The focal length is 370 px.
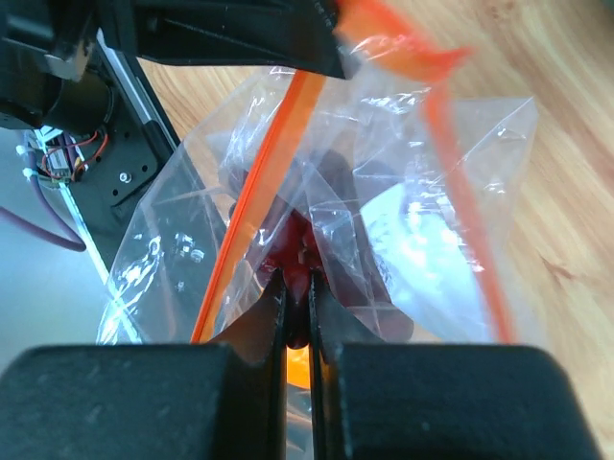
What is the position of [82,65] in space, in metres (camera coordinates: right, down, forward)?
(-0.063, -0.047, 0.105)

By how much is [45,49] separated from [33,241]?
37.9 centimetres

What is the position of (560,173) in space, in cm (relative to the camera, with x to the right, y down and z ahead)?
(18.0, -3.8, 25.6)

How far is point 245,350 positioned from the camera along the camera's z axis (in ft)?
0.24

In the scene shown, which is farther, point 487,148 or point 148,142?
point 148,142

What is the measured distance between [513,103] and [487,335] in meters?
0.17

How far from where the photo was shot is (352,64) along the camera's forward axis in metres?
0.14

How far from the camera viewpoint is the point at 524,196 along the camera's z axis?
262mm

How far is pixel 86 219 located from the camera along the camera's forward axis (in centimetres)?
37.2

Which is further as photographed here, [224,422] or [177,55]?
[177,55]

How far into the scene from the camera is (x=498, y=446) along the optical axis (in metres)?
0.03

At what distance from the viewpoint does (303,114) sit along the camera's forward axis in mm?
140

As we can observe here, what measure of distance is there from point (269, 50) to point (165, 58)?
0.116 feet

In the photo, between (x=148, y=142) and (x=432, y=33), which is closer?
(x=432, y=33)

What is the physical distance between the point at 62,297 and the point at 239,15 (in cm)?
37.6

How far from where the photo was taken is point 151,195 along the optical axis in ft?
1.15

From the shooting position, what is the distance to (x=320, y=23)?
11.8 cm

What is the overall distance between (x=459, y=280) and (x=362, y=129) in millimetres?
134

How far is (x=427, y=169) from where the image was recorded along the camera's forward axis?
0.915 feet

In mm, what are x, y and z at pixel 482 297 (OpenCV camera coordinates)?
(127, 49, 261)

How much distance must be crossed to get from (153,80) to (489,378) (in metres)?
0.40

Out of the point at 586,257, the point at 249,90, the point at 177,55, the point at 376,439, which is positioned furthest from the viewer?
the point at 249,90

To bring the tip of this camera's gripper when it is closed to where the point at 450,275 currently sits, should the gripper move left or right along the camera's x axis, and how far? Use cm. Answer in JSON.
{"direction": "right", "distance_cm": 10.6}

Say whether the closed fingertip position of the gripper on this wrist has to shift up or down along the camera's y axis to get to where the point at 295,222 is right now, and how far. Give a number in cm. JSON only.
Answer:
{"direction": "up", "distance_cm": 2.2}

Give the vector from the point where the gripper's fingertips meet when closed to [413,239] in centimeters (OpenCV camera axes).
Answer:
(8.2, -1.2, 12.1)

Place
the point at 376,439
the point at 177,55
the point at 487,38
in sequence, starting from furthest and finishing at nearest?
1. the point at 487,38
2. the point at 177,55
3. the point at 376,439

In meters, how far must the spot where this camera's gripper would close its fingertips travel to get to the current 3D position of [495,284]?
0.18
